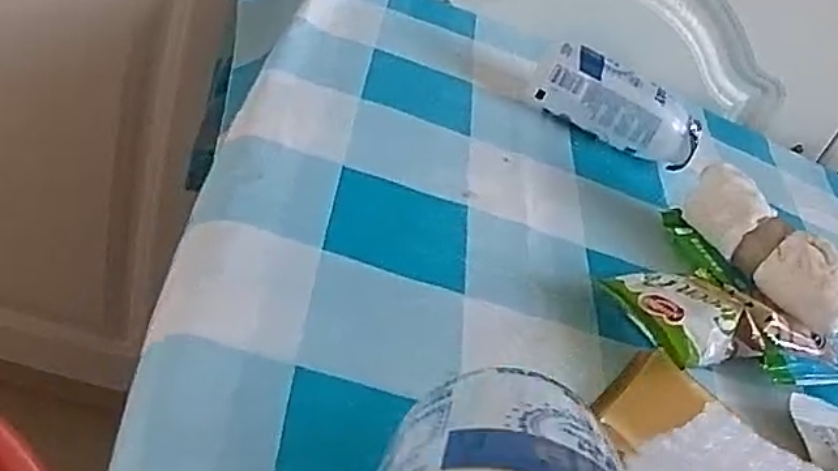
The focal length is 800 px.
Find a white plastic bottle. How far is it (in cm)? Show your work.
Pixel: (580, 85)
Edges: (540, 64), (694, 147)
Span in pixels = √((694 - 540)² + (147 - 64)²) = 175 px
Physical span ≈ 9.4 cm
Distance from the camera = focal length × physical span / span in pixels = 800 × 9.4 / 175 = 43.0 cm
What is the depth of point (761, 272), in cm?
35.6
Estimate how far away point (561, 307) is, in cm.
32.4
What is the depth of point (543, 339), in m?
0.30
